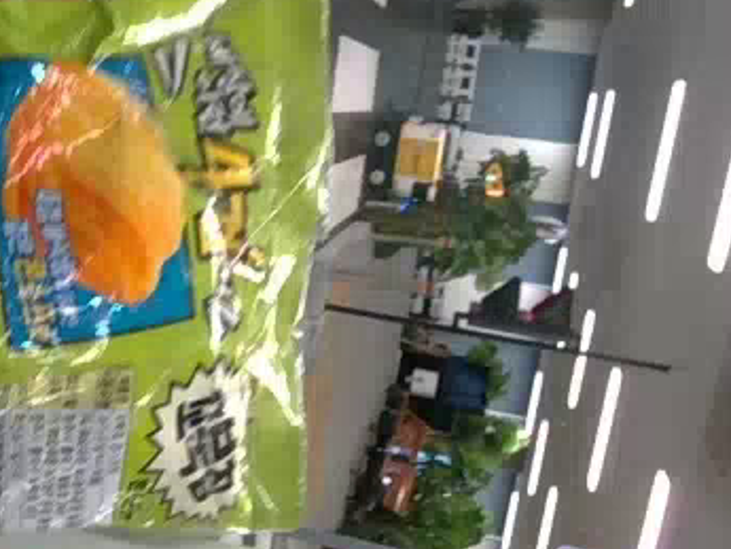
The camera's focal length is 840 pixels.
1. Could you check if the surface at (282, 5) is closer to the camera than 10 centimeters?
no
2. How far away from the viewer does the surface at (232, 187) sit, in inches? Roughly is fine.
9 inches
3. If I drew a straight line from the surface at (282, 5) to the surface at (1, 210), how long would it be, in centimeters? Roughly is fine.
10 centimeters
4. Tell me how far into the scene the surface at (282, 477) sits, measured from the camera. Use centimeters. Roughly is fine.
26 centimeters
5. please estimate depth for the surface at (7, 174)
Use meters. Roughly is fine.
0.19 meters
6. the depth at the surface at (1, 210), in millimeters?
188 millimeters
